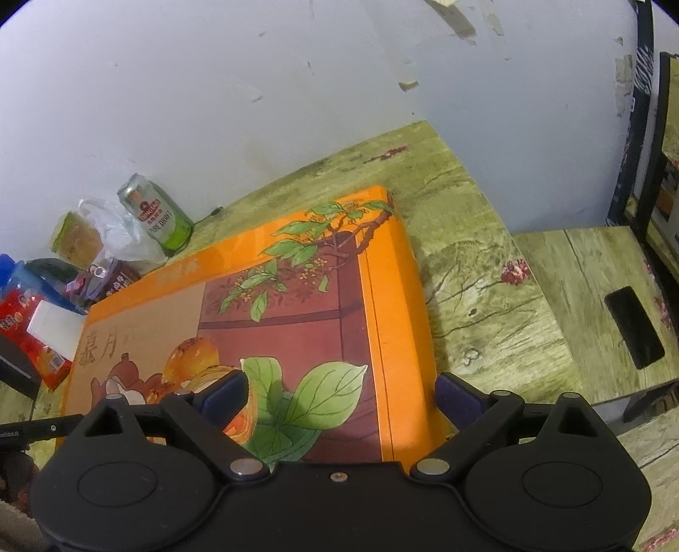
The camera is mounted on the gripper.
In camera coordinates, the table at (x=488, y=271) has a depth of 25.0 cm.
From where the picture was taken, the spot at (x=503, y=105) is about 41.3 cm away.
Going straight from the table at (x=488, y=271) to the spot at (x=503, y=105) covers 37.6 cm.
